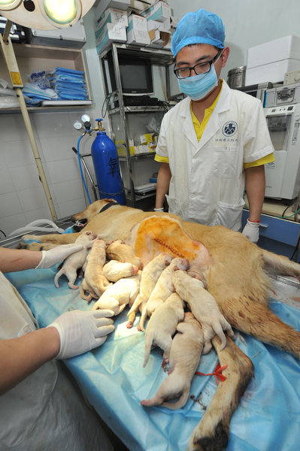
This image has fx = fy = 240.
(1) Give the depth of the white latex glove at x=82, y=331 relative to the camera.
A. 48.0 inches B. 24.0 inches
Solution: B
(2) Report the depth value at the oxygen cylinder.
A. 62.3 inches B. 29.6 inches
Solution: A
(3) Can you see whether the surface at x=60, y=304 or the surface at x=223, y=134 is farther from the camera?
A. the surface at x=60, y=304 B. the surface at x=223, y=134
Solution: B
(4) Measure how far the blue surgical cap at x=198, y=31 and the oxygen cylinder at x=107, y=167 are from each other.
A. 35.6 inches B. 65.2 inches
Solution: A
